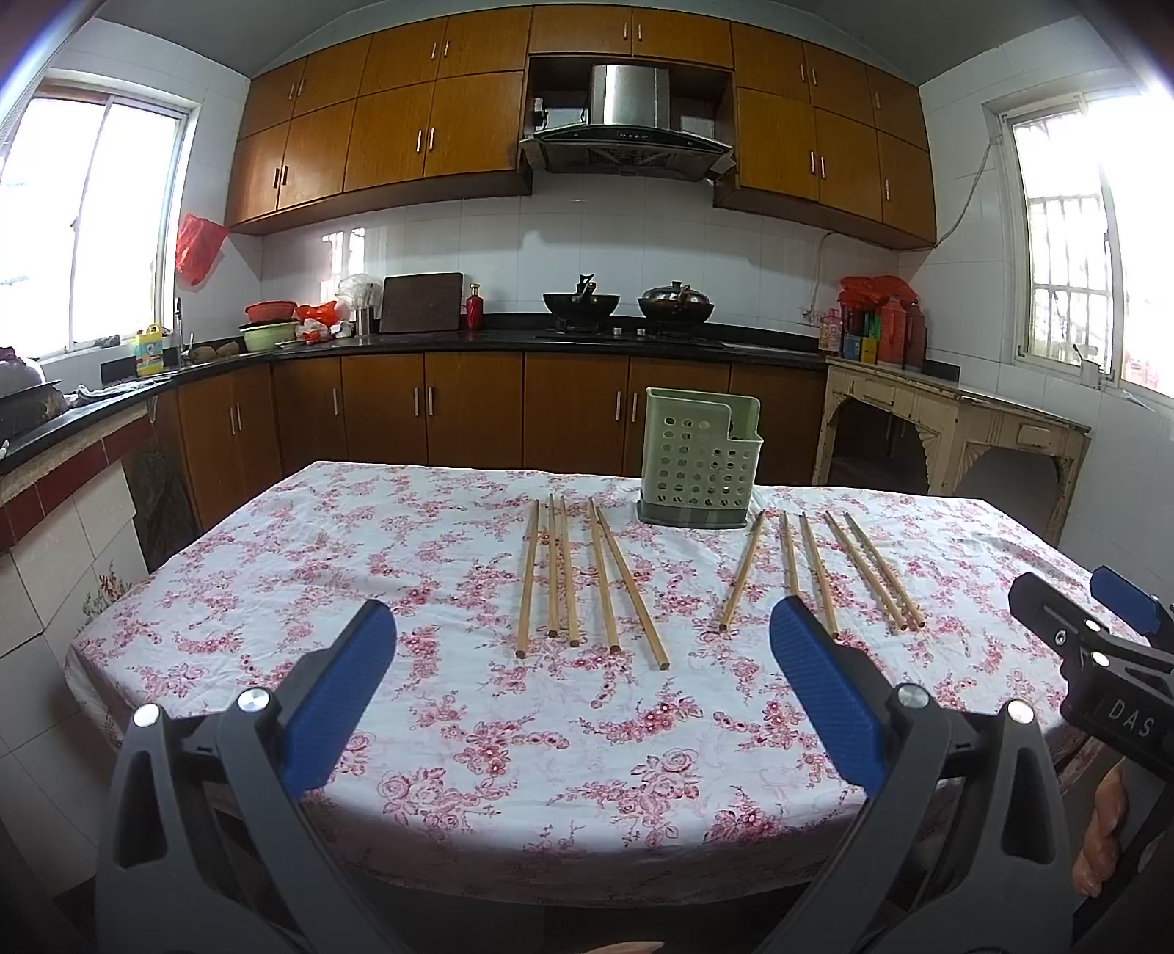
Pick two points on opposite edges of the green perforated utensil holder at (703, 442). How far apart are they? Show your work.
True span: about 12.7 cm
Edges: (643, 455), (757, 464)
Span in the image = sqrt((757 - 643)^2 + (464 - 455)^2) = 114 px
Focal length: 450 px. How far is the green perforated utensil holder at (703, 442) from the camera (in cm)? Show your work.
Depth = focal length * true span / span in the image = 450 * 12.7 / 114 = 50.1 cm
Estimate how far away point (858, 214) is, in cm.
148.4
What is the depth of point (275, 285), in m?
1.963
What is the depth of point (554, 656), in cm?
29.2
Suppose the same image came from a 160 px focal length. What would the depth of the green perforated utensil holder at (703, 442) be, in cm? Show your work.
Depth = focal length * true span / span in the image = 160 * 12.7 / 114 = 17.8 cm
